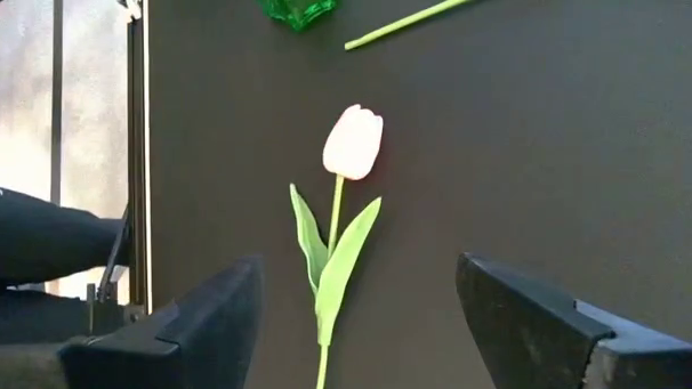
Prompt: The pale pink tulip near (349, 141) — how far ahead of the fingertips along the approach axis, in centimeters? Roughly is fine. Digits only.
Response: 14

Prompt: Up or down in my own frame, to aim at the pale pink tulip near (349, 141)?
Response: up

